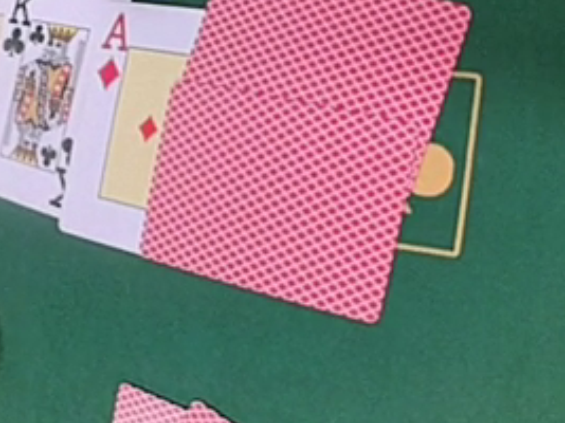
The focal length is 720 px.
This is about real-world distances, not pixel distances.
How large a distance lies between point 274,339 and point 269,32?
10.1cm

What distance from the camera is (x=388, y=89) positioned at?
0.218 m

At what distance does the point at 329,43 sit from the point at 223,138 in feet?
0.155

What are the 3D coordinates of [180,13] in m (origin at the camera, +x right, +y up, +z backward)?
(-0.036, 0.069, -0.245)

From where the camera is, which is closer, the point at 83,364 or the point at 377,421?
the point at 377,421

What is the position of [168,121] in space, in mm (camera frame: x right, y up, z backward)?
(-40, 31, -247)

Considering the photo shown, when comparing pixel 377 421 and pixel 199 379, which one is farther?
pixel 199 379

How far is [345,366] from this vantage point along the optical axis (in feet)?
0.736

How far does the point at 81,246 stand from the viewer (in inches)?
10.30

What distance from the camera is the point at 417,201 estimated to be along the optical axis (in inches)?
8.48

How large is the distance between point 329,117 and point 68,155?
0.103m

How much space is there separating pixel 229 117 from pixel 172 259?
5.2 cm

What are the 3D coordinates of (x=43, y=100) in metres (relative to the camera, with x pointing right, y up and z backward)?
(-0.093, 0.042, -0.268)

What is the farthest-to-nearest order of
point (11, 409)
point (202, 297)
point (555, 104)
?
1. point (11, 409)
2. point (202, 297)
3. point (555, 104)

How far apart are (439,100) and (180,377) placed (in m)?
0.128

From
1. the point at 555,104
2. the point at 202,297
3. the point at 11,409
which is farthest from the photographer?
the point at 11,409

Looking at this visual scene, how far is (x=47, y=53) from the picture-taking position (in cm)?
26.7

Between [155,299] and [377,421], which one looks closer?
[377,421]

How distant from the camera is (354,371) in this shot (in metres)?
0.223

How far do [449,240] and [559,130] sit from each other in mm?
47

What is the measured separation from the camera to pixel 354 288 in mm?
223

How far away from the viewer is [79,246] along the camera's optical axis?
0.262 metres

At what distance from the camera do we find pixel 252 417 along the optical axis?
0.237m
